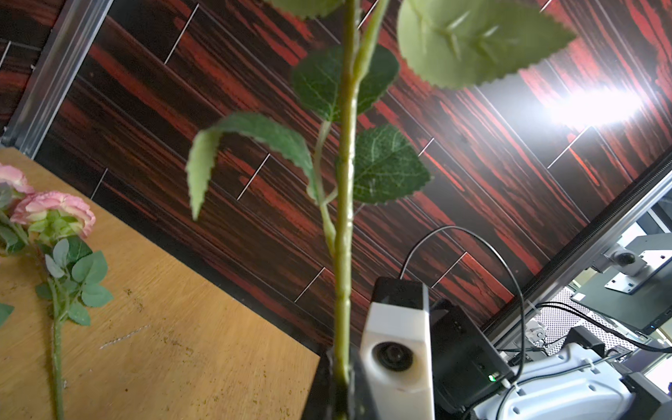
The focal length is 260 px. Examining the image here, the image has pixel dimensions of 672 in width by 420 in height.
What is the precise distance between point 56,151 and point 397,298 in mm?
667

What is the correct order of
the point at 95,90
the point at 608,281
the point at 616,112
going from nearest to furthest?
the point at 95,90
the point at 616,112
the point at 608,281

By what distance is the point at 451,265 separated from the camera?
582 millimetres

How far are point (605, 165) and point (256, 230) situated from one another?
0.722 meters

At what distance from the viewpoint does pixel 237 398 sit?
38.4 cm

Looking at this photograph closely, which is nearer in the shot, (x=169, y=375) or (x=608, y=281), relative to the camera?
(x=169, y=375)

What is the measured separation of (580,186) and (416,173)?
0.662 metres

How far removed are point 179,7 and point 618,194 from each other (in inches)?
35.95

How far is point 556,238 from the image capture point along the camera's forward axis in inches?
22.74

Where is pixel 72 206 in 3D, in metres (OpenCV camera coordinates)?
(-0.366, -0.005, 0.362)

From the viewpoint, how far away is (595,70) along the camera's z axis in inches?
19.08

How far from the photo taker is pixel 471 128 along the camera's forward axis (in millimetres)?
501

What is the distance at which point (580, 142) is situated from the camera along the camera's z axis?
52.1cm

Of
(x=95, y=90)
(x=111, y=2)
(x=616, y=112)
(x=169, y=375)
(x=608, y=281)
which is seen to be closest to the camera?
(x=169, y=375)

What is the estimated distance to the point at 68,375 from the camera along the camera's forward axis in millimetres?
279

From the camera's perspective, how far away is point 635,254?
0.539 meters

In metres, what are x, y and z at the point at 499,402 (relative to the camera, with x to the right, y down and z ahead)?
(0.165, 0.183, 0.268)

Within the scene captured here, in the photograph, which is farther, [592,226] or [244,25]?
[592,226]

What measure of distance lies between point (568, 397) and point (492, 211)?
0.332 metres

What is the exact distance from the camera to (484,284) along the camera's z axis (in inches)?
23.63

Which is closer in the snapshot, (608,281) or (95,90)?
(95,90)

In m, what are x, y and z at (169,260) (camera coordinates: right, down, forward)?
(-0.308, 0.088, 0.485)

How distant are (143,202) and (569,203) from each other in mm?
873
